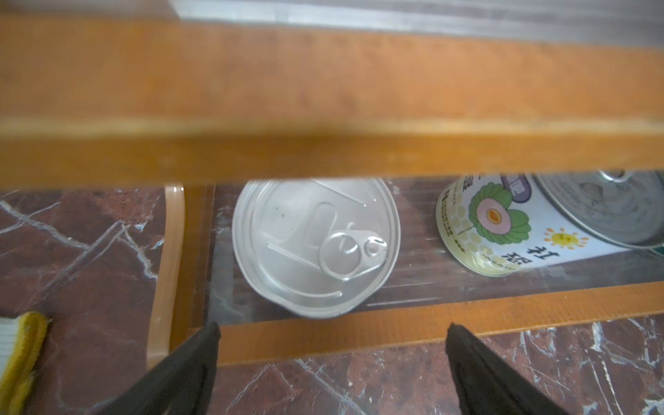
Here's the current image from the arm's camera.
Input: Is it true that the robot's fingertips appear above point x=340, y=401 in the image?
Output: yes
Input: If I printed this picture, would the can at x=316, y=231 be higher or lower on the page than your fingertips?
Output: higher
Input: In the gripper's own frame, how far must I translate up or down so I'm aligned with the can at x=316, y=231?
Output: 31 mm up
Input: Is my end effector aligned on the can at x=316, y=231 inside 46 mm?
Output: yes
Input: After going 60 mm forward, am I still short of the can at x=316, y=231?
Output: no
